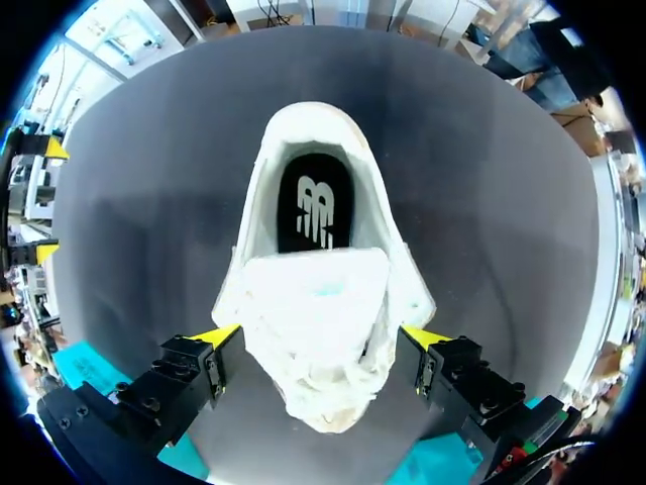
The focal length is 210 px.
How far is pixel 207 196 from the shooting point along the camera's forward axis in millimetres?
210

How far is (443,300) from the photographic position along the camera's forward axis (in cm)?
20.5

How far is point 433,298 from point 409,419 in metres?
0.191

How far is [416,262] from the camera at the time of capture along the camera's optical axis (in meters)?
0.205

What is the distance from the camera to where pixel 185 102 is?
0.679 feet

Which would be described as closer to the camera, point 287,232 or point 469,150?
point 287,232

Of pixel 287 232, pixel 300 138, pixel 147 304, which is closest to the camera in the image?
pixel 300 138

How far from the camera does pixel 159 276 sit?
0.709 ft

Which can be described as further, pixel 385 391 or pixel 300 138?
pixel 385 391

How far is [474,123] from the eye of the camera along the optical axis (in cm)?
19.4

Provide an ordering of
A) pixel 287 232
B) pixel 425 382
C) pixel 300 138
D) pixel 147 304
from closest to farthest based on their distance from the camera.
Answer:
1. pixel 425 382
2. pixel 300 138
3. pixel 287 232
4. pixel 147 304

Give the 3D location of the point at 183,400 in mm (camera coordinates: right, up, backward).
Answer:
(-42, -46, -41)

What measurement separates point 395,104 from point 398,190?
0.109 metres

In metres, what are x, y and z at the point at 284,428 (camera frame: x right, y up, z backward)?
(-0.053, -0.258, -0.219)

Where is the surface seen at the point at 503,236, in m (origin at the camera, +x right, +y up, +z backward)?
(0.231, 0.013, -0.198)

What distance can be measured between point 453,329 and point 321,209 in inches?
8.11

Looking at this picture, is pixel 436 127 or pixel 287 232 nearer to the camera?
pixel 287 232

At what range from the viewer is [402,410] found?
211mm

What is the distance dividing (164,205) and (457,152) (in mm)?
365

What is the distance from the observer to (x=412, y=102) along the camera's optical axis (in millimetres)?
197

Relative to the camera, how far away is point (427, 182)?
0.201m

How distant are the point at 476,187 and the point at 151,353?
50.8 cm

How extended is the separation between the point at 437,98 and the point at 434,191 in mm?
135
